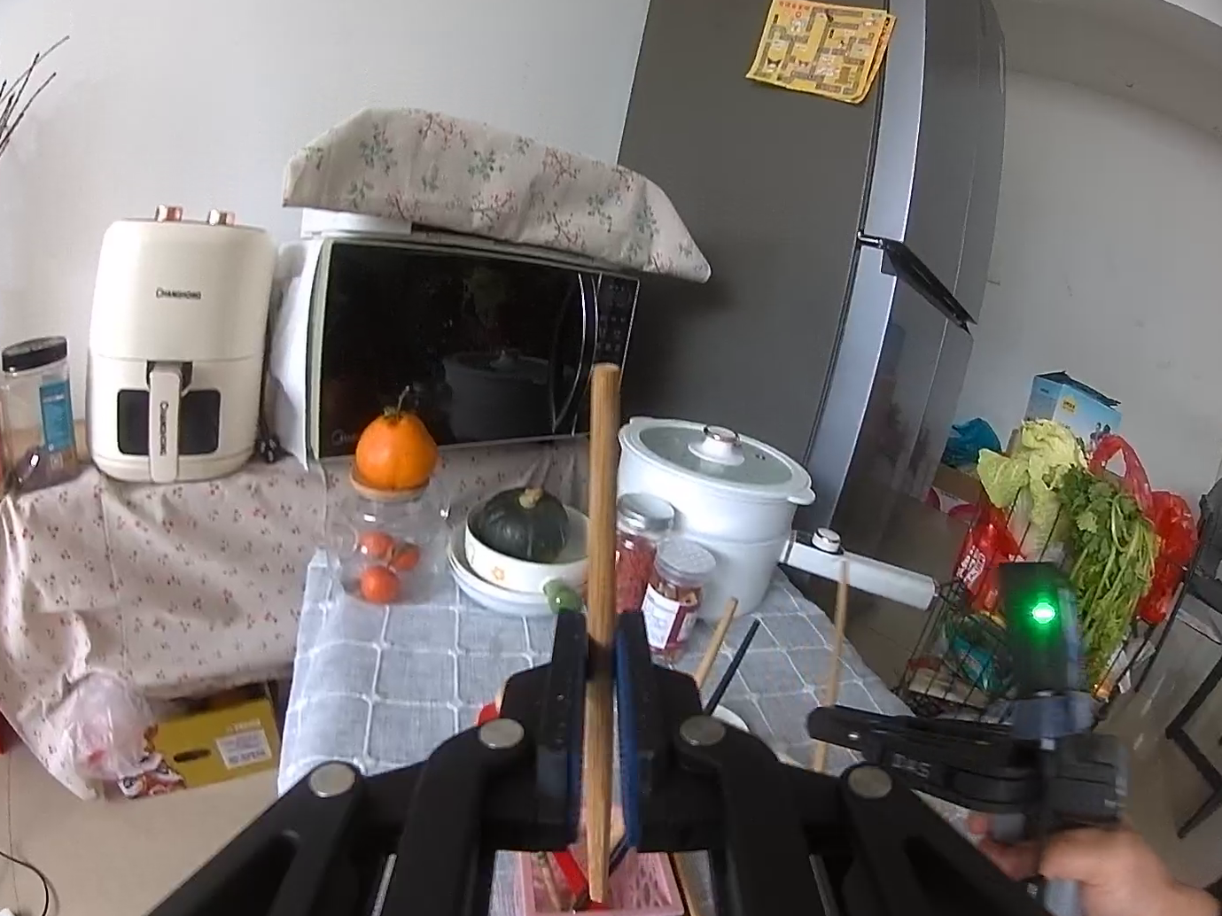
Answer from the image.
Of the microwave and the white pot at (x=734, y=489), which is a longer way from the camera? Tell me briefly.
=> Probably the microwave.
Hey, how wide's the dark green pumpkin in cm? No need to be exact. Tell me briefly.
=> Maybe 10 centimeters.
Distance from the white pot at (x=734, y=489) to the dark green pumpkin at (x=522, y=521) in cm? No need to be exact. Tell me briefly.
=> The distance is about 22 centimeters.
